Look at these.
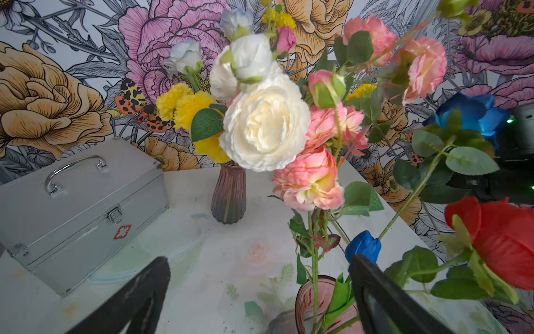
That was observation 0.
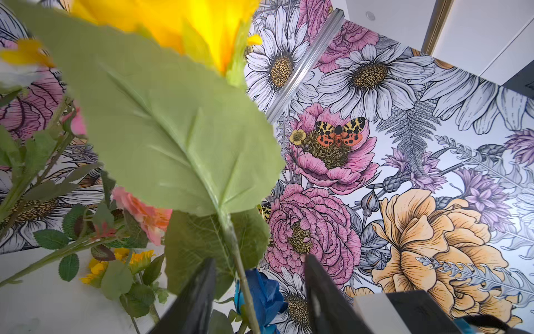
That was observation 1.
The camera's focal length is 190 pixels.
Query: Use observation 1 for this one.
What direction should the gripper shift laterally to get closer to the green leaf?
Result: left
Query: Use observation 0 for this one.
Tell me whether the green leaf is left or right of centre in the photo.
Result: right
